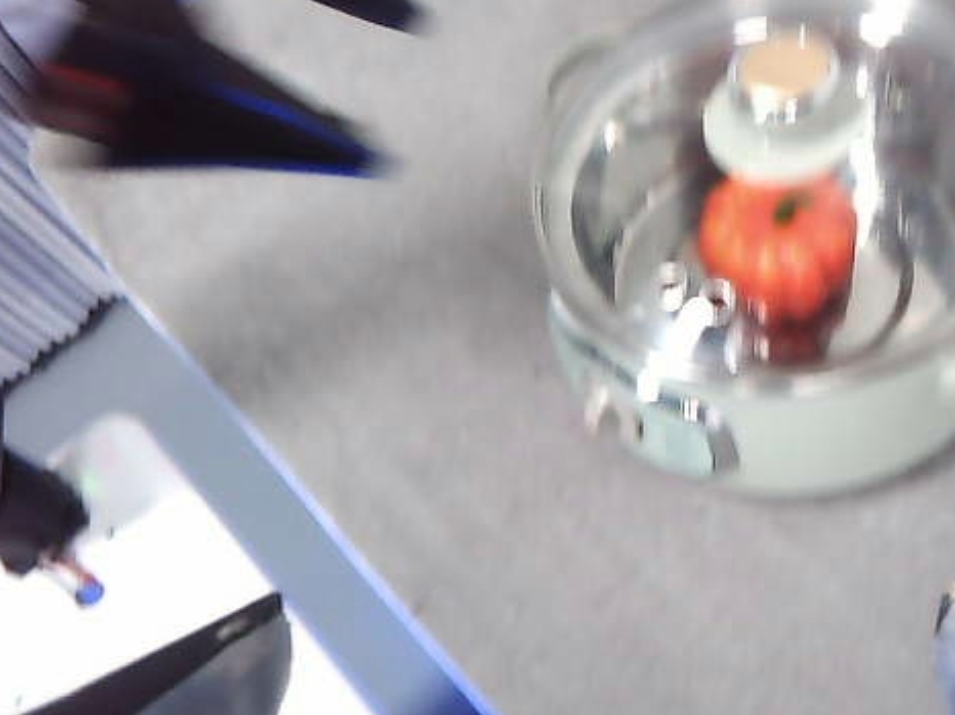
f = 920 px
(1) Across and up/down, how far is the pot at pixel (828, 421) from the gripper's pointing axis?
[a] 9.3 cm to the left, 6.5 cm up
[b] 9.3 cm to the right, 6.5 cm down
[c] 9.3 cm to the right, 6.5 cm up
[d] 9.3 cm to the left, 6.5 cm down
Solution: [b]
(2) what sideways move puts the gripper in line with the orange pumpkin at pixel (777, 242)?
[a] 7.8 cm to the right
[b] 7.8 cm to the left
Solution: [a]
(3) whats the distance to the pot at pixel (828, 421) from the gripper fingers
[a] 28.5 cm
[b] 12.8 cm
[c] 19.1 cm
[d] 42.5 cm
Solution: [a]
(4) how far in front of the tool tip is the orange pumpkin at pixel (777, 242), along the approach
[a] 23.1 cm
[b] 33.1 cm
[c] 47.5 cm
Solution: [b]
